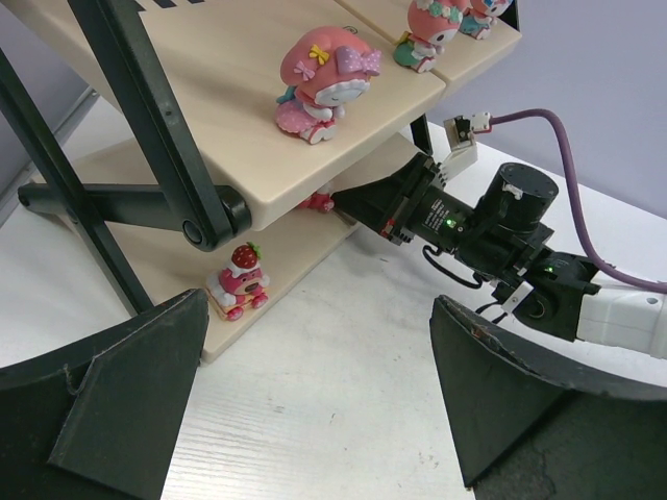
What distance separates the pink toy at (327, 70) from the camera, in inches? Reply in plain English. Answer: Around 7.7 in.
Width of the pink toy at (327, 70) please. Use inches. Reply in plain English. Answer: Somewhere near 1.5 in.
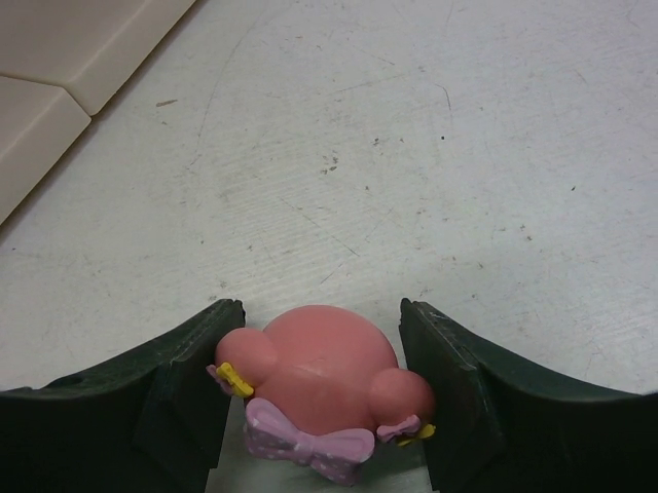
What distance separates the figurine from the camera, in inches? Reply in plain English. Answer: Around 3.7 in.
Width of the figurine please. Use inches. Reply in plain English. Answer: Somewhere near 1.7 in.
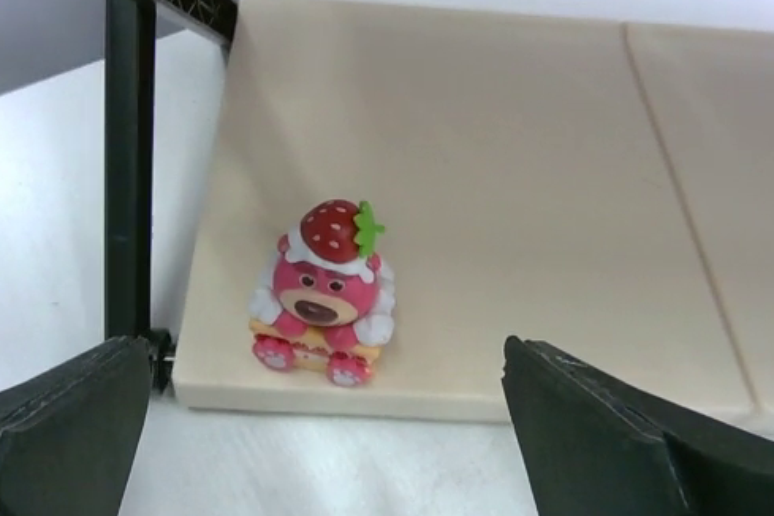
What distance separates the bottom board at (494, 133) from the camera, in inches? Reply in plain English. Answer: Around 12.3 in.
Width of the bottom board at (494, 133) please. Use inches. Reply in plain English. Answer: Somewhere near 8.8 in.
